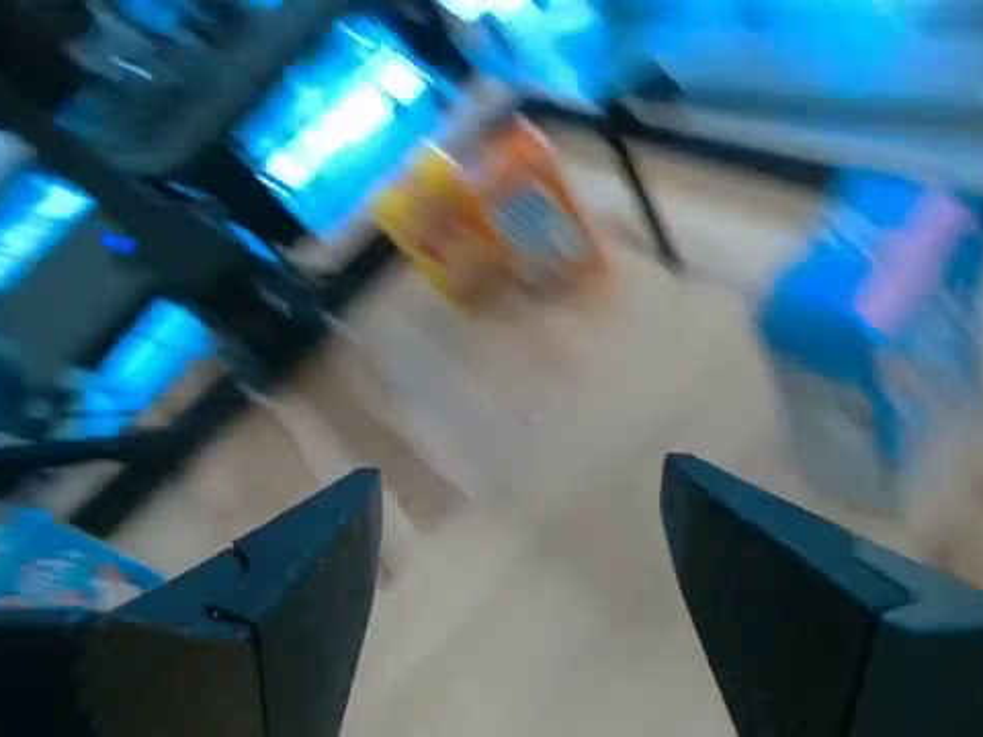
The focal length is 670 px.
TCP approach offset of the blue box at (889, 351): 4in.
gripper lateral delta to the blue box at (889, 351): Right: 5in.
